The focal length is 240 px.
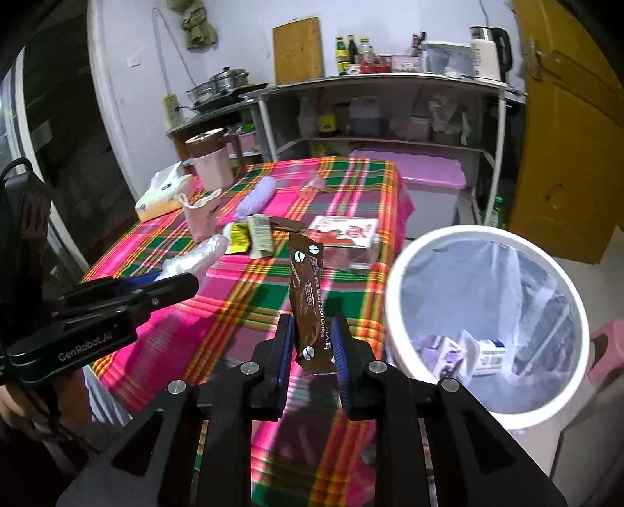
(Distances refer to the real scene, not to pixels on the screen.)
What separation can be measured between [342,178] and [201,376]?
1.269 ft

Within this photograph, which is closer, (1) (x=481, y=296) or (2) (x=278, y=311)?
(2) (x=278, y=311)

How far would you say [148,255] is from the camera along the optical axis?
1.164ft

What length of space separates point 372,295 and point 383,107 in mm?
1228

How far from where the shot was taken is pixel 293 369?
0.577ft

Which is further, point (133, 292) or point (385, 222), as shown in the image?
point (385, 222)

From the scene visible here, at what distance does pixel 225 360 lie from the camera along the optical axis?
19.0cm

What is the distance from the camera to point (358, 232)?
0.773 feet

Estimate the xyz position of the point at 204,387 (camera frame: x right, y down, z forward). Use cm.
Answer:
(-3.8, 4.4, 7.1)

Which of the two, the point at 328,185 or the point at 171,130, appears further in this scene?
the point at 171,130

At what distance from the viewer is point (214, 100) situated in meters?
0.954

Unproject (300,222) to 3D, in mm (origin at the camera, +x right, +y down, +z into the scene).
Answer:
(-13, -55, 330)

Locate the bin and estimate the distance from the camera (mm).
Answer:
(401, 351), 162 mm

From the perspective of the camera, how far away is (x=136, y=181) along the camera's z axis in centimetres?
111.2

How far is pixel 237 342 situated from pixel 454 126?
1.205 m

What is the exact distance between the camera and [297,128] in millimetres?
1215

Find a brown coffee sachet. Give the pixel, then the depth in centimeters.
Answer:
(308, 296), 12.6 centimeters

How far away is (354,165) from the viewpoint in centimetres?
46.3

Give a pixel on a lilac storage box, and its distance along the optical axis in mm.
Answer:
(425, 183), 796 mm

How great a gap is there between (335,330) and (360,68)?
41.55 inches
